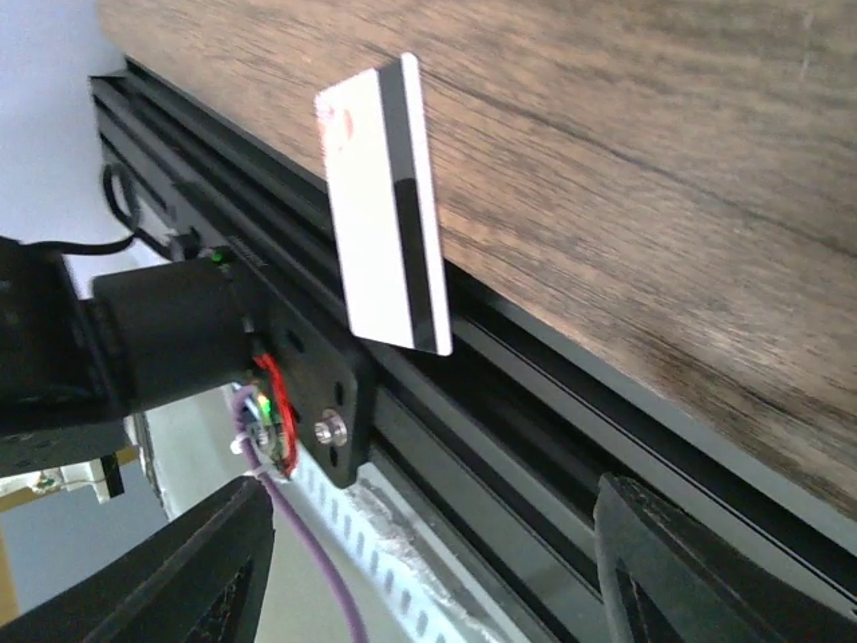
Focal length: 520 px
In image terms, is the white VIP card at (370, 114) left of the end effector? yes
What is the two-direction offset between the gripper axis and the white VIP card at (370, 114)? 2.0 centimetres to the left, then 6.1 centimetres up
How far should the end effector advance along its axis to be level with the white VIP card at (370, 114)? roughly 10.0 centimetres
